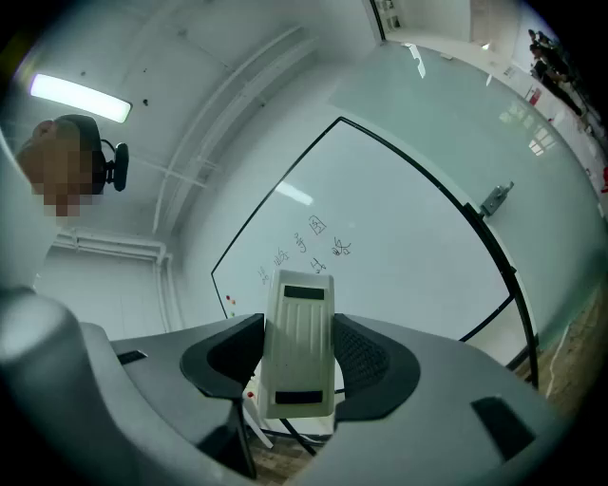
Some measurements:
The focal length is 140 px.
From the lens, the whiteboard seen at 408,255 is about 0.353 m away.
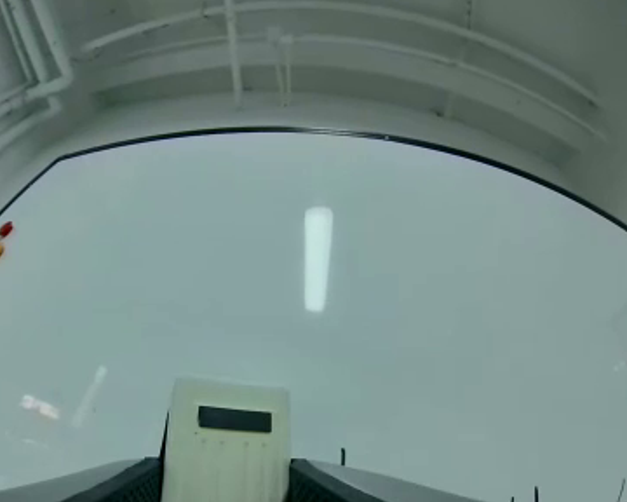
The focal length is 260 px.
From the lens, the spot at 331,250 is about 0.211 m away.
